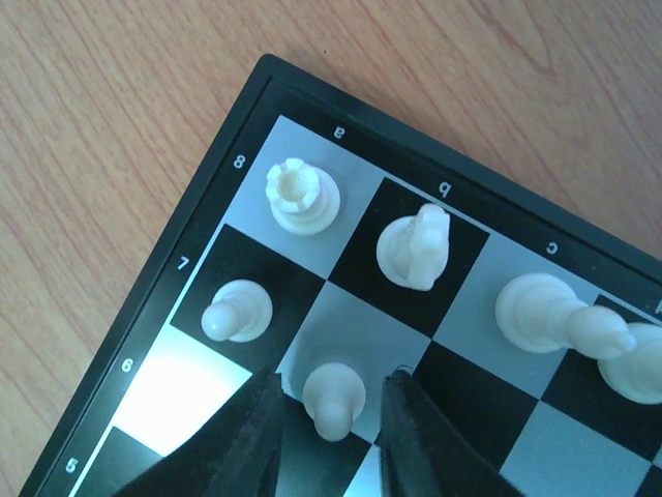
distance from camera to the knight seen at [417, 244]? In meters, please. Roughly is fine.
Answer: 0.08m
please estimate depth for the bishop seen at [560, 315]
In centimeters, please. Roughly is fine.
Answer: 8cm
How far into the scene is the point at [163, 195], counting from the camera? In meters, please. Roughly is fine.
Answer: 0.13m
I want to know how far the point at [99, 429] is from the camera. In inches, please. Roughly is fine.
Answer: 4in
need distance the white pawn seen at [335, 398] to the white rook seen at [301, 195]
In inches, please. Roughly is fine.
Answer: 2in
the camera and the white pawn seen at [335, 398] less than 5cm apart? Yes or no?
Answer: no
